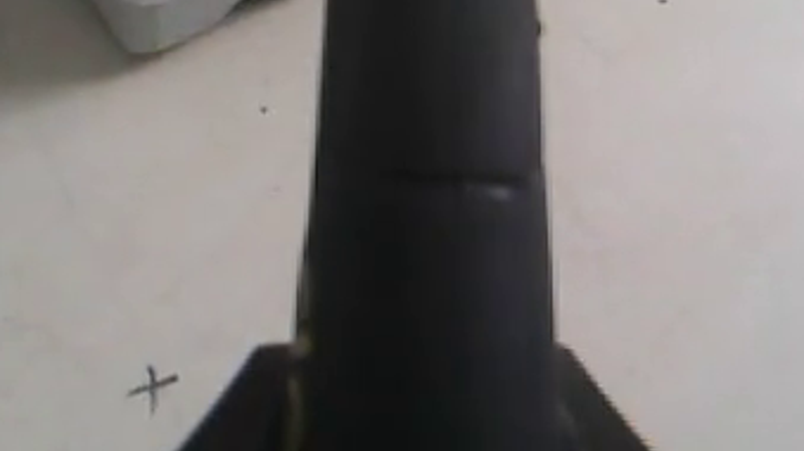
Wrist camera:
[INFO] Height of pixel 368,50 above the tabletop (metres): 0.170
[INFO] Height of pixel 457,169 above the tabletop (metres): 0.171
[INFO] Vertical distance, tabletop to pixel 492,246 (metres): 0.170
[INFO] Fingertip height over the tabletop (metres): 0.130
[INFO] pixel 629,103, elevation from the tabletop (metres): 0.000
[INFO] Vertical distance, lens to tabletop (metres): 0.250
